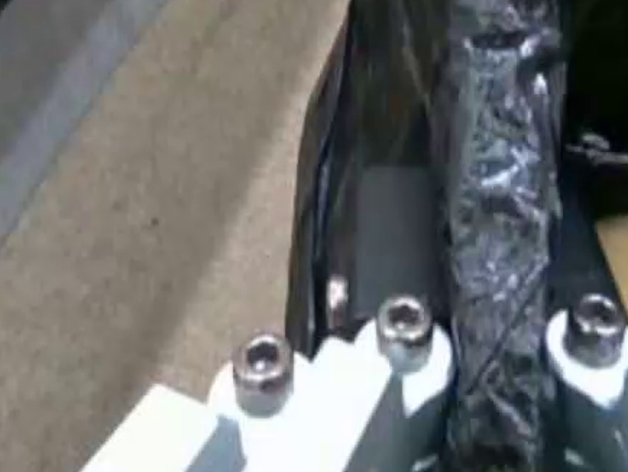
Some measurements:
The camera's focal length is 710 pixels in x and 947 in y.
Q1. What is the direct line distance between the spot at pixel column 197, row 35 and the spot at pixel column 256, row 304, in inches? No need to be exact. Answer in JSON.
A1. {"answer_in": 7}

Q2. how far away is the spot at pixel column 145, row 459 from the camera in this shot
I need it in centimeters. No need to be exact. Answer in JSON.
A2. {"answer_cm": 7}

